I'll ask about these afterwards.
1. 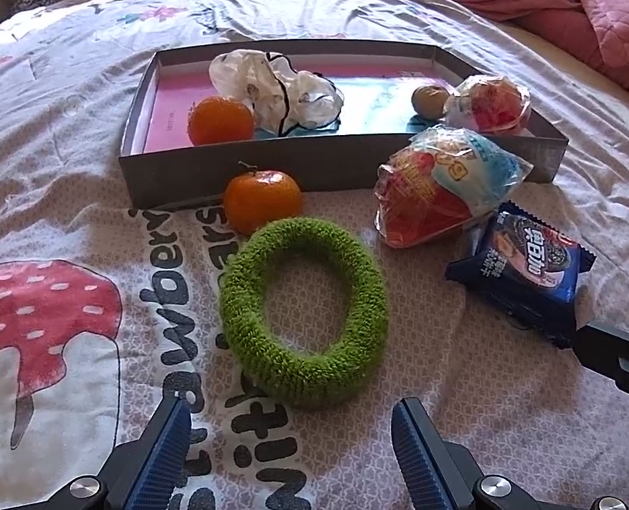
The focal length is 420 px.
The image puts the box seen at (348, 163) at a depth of 23cm.
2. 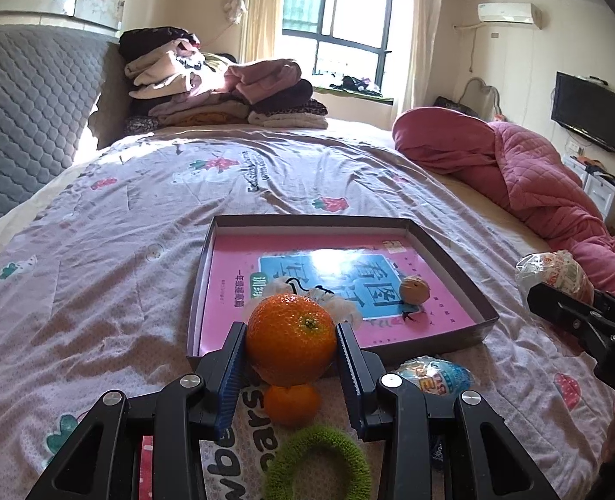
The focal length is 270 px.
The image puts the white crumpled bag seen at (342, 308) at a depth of 19cm.
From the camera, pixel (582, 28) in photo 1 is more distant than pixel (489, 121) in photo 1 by 39cm.
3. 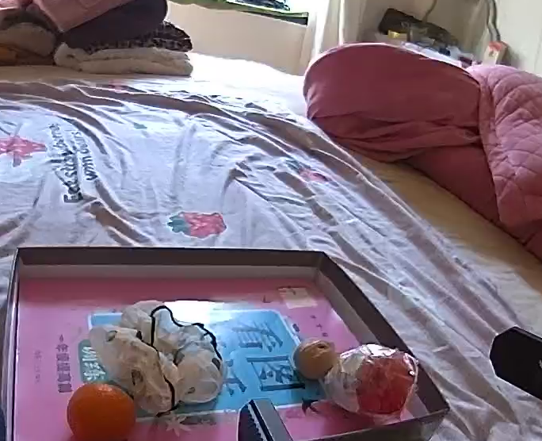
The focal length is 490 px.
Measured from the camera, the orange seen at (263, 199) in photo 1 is 19cm away.
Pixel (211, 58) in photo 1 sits 38cm from the camera.
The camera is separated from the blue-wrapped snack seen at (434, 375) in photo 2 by 15cm.
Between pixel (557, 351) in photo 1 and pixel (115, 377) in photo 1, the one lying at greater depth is pixel (557, 351) in photo 1.
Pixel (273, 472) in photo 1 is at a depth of 13cm.
